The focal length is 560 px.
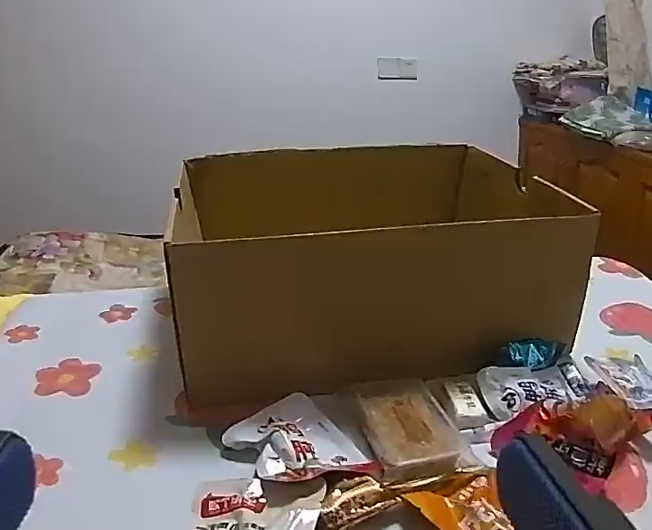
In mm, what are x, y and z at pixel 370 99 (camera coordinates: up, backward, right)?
(679, -2210, 190)

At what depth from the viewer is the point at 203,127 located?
83.47 inches

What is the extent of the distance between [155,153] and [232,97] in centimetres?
38.0

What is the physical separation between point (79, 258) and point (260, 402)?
1.09 m

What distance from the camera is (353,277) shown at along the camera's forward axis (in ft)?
1.14

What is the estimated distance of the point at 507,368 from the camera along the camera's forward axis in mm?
373

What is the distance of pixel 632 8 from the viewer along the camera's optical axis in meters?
1.82

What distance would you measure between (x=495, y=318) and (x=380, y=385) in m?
0.10

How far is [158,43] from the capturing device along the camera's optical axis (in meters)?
1.96

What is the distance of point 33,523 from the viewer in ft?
0.84

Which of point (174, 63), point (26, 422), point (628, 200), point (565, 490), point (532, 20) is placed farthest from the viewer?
point (532, 20)

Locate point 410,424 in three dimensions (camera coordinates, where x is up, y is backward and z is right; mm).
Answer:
(-95, -322, 52)

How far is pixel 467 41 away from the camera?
7.175 ft

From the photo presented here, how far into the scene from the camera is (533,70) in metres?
2.12

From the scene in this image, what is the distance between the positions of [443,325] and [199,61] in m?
1.92

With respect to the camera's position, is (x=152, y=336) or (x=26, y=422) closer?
(x=26, y=422)

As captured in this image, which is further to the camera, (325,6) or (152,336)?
(325,6)

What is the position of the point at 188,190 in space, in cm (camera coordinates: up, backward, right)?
(6.8, -49.3, -12.4)

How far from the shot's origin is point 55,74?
1908 mm

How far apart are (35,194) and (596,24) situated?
8.523 ft

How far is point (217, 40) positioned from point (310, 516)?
6.717 ft

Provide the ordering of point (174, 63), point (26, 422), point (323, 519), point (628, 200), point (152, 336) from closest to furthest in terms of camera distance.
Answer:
point (323, 519) < point (26, 422) < point (152, 336) < point (628, 200) < point (174, 63)

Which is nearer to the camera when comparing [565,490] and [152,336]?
[565,490]
